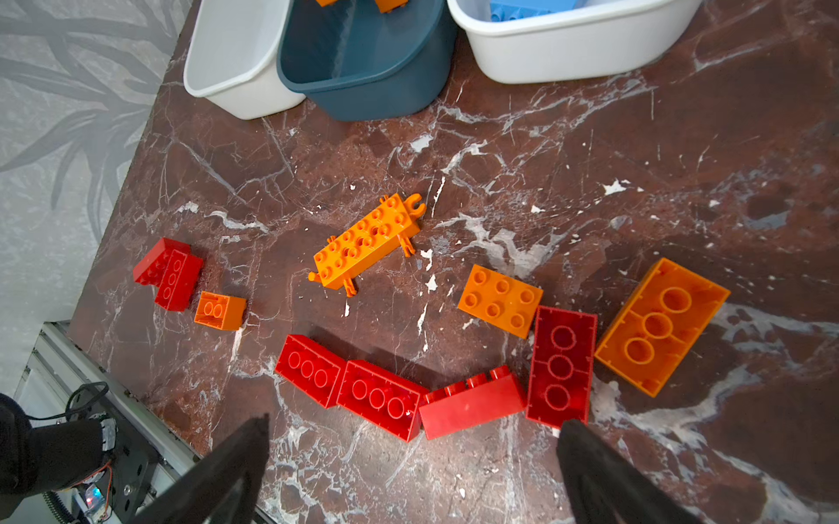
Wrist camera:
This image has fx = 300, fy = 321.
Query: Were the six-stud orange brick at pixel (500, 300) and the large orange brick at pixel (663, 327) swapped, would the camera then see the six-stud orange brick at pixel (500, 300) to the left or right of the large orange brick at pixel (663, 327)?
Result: right
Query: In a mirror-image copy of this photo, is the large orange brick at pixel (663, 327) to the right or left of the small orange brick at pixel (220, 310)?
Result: left
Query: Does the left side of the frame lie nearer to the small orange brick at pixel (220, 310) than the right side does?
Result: yes
